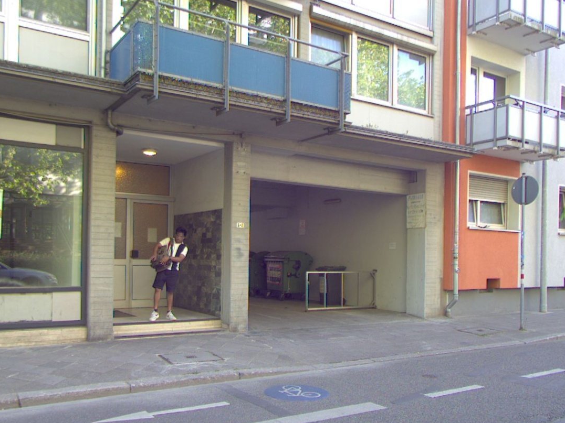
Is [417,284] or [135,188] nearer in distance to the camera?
[135,188]

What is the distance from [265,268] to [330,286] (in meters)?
2.38

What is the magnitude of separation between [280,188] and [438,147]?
6095 mm

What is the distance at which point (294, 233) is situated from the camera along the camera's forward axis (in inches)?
655

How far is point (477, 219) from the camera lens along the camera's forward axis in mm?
14024

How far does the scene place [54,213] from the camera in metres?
9.31

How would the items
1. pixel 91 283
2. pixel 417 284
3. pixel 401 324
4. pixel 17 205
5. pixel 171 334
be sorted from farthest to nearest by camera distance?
1. pixel 17 205
2. pixel 417 284
3. pixel 401 324
4. pixel 171 334
5. pixel 91 283

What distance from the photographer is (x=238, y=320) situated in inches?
369

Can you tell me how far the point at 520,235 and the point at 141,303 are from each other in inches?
398

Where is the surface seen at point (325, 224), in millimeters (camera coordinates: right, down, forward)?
(1246, 370, 15476)

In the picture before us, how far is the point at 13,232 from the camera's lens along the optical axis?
14.6 metres

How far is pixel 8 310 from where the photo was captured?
283 inches

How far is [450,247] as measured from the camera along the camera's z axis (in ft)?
41.3

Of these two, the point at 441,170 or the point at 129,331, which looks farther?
the point at 441,170

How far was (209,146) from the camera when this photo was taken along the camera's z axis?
394 inches

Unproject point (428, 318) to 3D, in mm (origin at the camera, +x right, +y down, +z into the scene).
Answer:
(3208, 2309, 11722)

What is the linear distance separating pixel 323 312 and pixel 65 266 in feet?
18.7

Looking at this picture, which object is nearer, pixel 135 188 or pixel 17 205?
pixel 135 188

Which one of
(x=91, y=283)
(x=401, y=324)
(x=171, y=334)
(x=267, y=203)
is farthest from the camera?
(x=267, y=203)

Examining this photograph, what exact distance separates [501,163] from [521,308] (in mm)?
3686

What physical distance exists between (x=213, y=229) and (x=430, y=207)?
5.64m

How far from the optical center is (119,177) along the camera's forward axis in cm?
1073

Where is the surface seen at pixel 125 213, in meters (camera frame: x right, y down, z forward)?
(-3.35, 0.03, 10.74)
